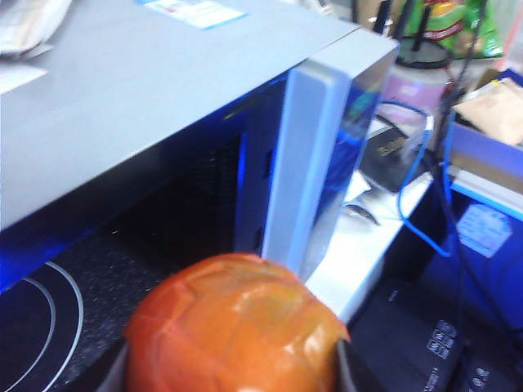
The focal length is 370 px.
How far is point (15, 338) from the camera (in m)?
0.29
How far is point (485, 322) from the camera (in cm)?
68.1
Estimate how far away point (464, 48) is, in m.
0.75
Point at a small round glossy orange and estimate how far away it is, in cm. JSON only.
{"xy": [233, 327], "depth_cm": 9.4}
